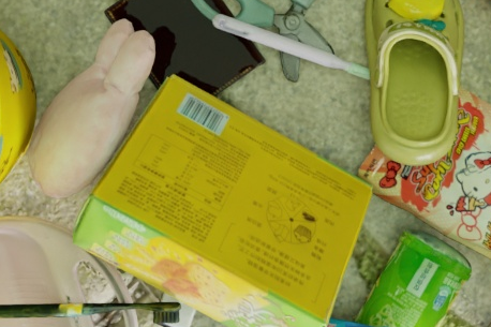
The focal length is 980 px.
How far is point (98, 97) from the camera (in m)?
0.807
